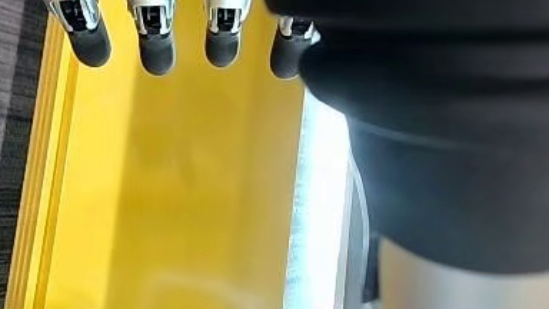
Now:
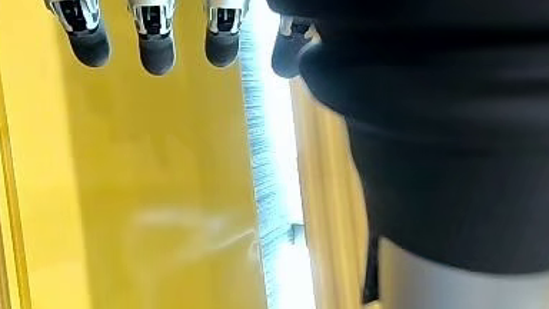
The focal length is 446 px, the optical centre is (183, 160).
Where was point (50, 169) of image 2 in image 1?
[93, 221]
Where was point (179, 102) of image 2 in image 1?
[232, 175]
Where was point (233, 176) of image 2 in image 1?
[268, 260]
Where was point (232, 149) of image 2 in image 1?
[273, 232]
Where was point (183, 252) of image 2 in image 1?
out of view
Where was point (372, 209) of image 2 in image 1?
on the gripper
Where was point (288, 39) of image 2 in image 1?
on the gripper
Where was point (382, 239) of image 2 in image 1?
on the gripper
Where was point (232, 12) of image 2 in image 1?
on the gripper
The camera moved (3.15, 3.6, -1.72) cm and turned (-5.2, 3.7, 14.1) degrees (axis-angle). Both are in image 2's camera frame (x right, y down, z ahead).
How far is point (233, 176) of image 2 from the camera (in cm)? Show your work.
Same point in image 1: (268, 260)
Lens distortion: small
Without the rotation = (268, 260) rotated by (5.2, -3.7, -14.1) degrees = (254, 198)
Parallax in y = 198 − 176 = 22 px
Pixels from centre = 198 − 160 = 38 px
Depth = (focal length × move down − pixels from centre × move ahead) / parallax = (446 × 3.6 − 38 × (-1.72)) / 22 = (1605.6 − (-65.36)) / 22 = 1670.96 / 22 = 76.0 cm
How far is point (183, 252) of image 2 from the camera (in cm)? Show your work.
Same point in image 1: out of view, so can't triangulate
Estimated depth ≈ 63.8 cm
